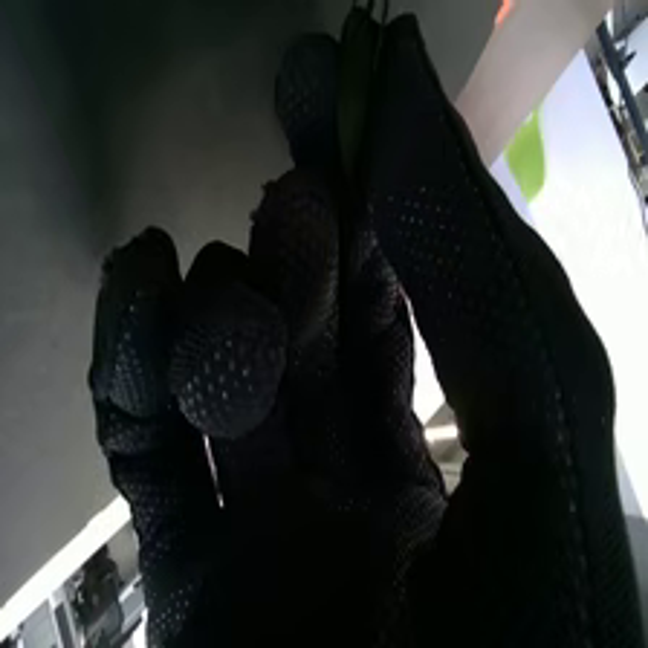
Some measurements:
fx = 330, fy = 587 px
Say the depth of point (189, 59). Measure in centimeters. 10.3 cm.
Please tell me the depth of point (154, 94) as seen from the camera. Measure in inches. 4.1 in.
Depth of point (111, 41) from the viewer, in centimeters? 8.8 cm.
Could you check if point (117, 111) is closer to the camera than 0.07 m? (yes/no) No.
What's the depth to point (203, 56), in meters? 0.105 m.
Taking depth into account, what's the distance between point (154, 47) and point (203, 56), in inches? 0.6 in.
